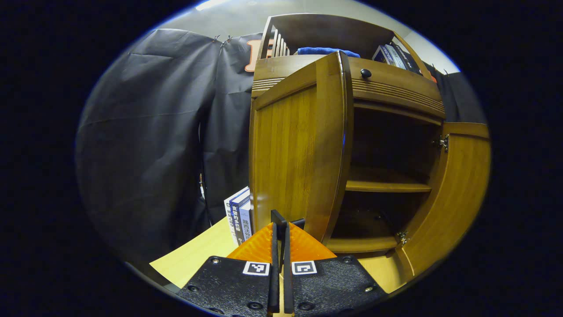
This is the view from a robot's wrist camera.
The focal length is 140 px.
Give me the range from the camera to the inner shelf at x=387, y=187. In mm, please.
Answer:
257 millimeters
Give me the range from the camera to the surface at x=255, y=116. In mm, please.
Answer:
297 millimeters
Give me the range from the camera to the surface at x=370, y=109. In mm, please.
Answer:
234 millimeters
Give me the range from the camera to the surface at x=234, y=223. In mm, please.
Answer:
395 millimeters
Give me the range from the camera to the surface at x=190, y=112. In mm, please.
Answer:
476 millimeters
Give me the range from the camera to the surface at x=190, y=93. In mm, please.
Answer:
457 millimeters
